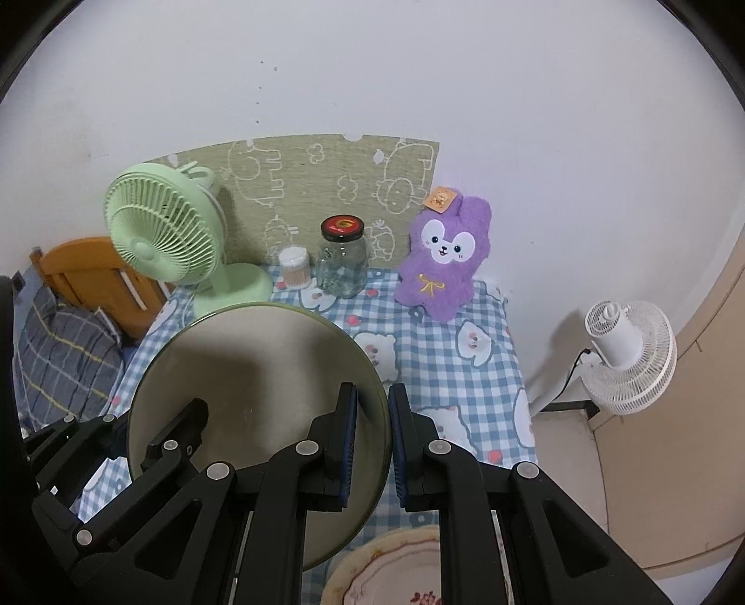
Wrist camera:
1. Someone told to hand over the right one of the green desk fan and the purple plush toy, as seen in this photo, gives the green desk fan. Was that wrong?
Yes
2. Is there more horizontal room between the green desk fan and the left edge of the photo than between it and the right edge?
No
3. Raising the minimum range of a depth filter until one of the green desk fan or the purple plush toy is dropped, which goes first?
The green desk fan
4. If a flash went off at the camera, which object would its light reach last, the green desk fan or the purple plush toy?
The purple plush toy
